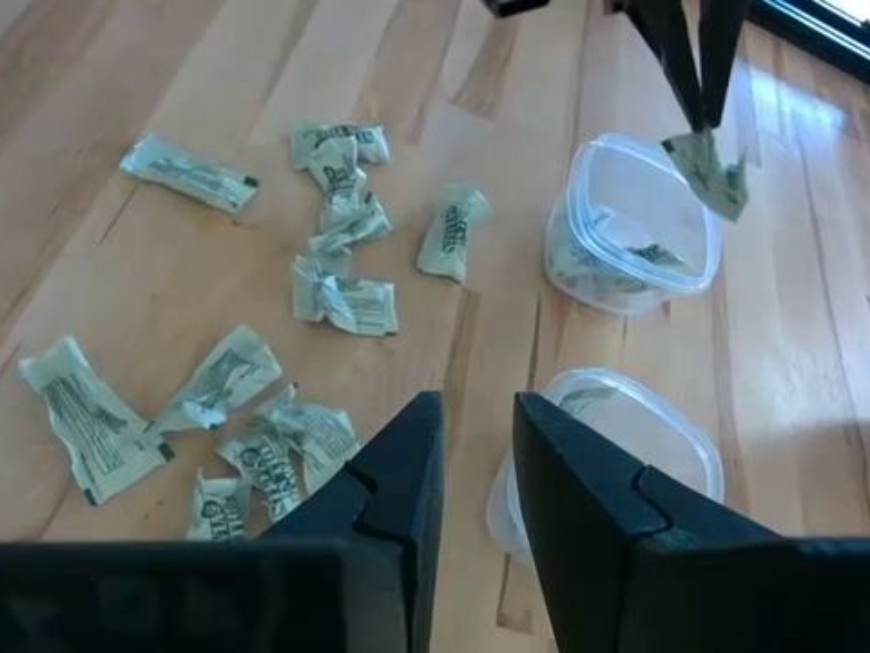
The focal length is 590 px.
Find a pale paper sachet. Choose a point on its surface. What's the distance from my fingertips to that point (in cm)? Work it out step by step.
Where the fingertips would meet: pixel (493, 424), depth ≈ 10.9 cm
Pale paper sachet: pixel (118, 452), depth ≈ 22.0 cm
Ahead = object depth − fingertip depth = 22.0 − 10.9 = 11.1 cm
Right of the fingertips ≈ -13.0 cm
Down from the fingertips ≈ 3.0 cm
Total distance = √(ahead² + right² + down²) = √(11.1² + (-13.0)² + 3.0²) = 17.4 cm
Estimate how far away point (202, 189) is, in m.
0.274
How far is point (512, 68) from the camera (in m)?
0.406
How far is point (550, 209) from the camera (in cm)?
35.9
